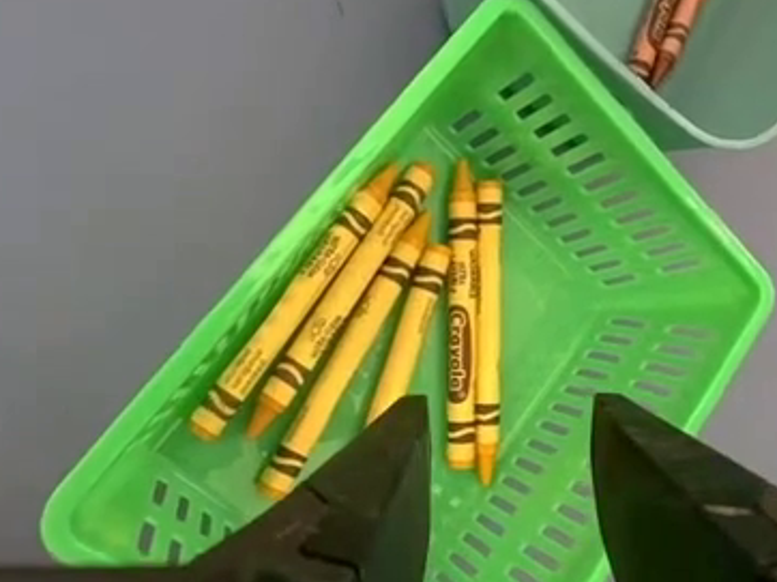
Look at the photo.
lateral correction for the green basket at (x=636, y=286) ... Right.
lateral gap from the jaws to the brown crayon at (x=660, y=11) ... 2 inches right.
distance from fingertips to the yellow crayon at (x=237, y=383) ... 4 inches.
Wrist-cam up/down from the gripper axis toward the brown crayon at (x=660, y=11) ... Up.
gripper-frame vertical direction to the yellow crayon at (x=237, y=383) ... Down.
